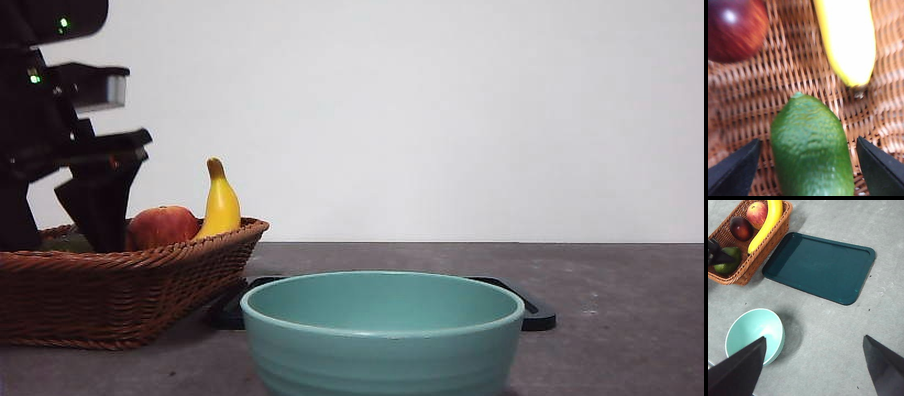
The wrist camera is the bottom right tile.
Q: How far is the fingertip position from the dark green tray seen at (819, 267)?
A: About 35.7 centimeters.
